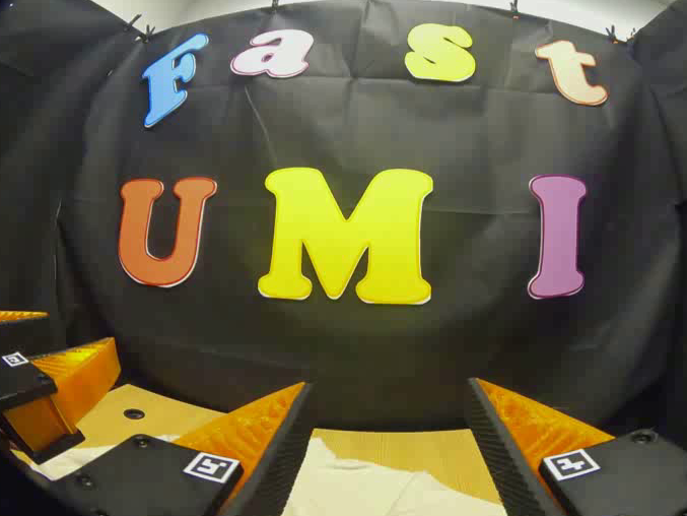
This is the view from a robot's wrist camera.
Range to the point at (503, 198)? About 0.638 m.
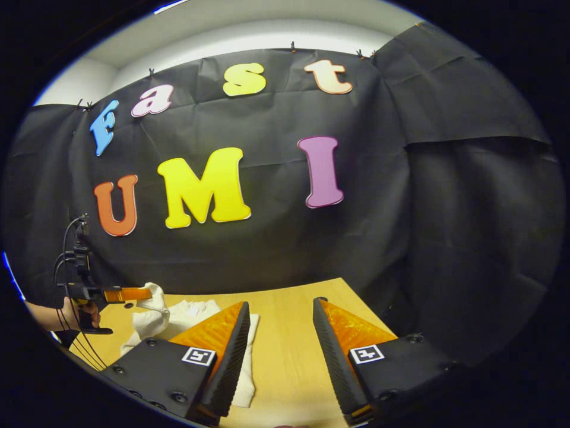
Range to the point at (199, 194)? About 0.678 m.
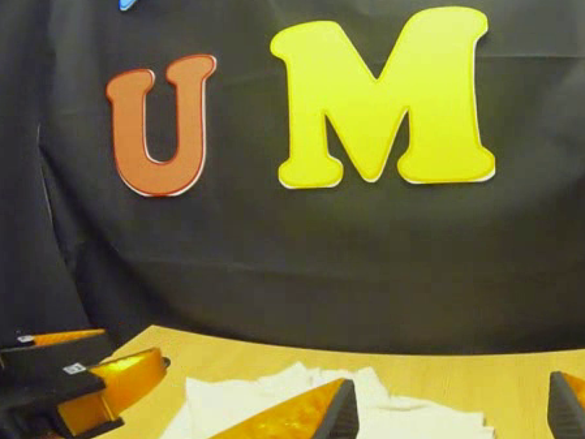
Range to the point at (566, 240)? About 0.551 m.
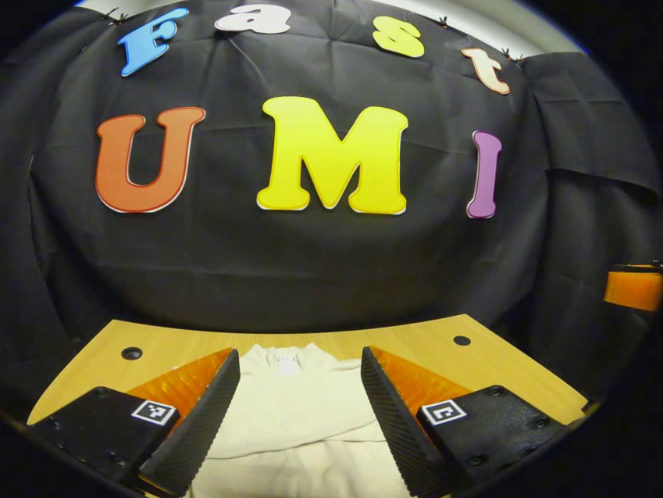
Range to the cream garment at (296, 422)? About 0.280 m.
